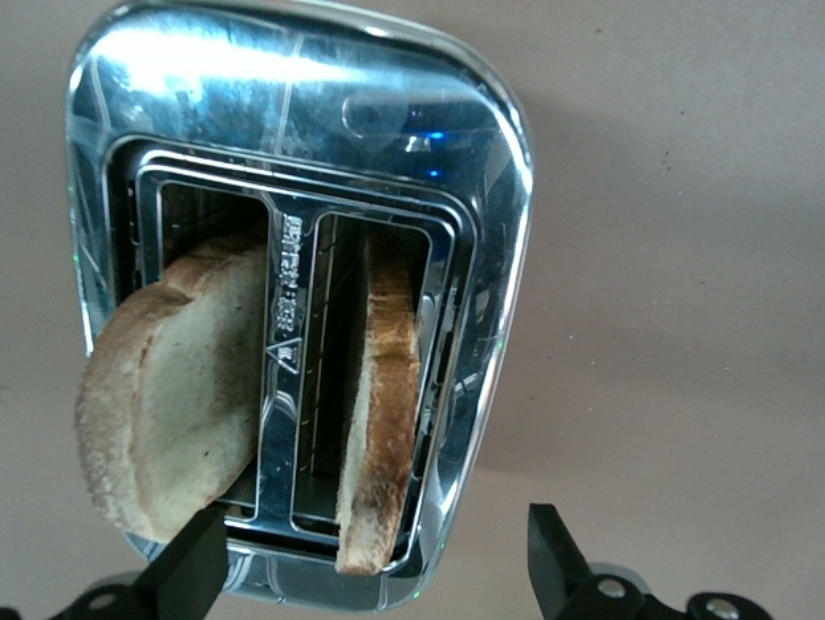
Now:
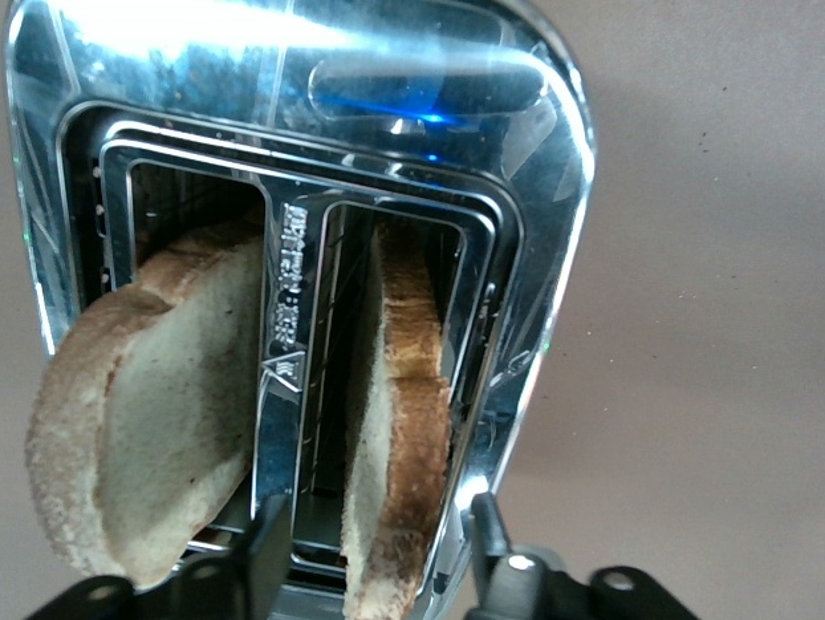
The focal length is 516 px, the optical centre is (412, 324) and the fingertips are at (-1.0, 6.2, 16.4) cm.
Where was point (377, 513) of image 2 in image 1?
[359, 466]
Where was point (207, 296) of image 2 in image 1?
[220, 293]
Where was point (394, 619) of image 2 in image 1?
[377, 566]
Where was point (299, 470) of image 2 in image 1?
[298, 448]
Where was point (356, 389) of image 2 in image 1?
[351, 381]
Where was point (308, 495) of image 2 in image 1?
[307, 475]
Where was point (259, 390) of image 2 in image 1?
[263, 374]
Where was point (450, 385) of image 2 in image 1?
[420, 363]
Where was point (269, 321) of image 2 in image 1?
[272, 313]
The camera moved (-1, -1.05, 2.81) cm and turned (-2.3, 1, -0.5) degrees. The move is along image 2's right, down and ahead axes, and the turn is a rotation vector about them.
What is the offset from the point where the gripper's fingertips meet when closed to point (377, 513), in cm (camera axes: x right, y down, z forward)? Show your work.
Same point in image 1: (359, 466)
Lens distortion: small
Corrected for the turn = (359, 466) rotated by (2.3, -1, 0.5) degrees = (349, 444)
Shift in y = 444 - 513 = -69 px
Pixels from centre = 444 - 324 = 120 px
Depth = (focal length × move down - pixels from centre × move ahead) / shift = (516 × (-1.05) - 120 × 2.81) / (-69) = (-541.8 - 337.2) / (-69) = -879 / (-69) = 12.7 cm
Right of the camera = (x - centre x) × depth / focal length = (377 - 412) × 12.7 / 516 = -0.9 cm
Down from the camera = (y - centre y) × depth / focal length = (513 - 324) × 12.7 / 516 = 4.7 cm
Offset = (right, down, depth) - fingertips = (-0.9, 4.7, 12.7) - (-1.0, 6.2, 16.4) = (0.1, -1.5, -3.7) cm
Between the fingers? no
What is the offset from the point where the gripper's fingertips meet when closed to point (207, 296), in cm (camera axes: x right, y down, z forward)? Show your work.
Same point in image 1: (220, 293)
Lens distortion: small
Corrected for the turn = (220, 293) rotated by (2.3, -1, 0.5) degrees = (209, 270)
Shift in y = 270 - 296 = -26 px
Pixels from centre = 270 - 324 = -54 px
Depth = (focal length × move down - pixels from centre × move ahead) / shift = (516 × (-1.05) - (-54) × 2.81) / (-26) = (-541.8 - (-151.74)) / (-26) = -390.06 / (-26) = 15.0 cm
Right of the camera = (x - centre x) × depth / focal length = (207 - 412) × 15.0 / 516 = -6.0 cm
Down from the camera = (y - centre y) × depth / focal length = (296 - 324) × 15.0 / 516 = -0.8 cm
Offset = (right, down, depth) - fingertips = (-6.0, -0.8, 15.0) - (-1.0, 6.2, 16.4) = (-5.0, -7.0, -1.4) cm
Between the fingers? no
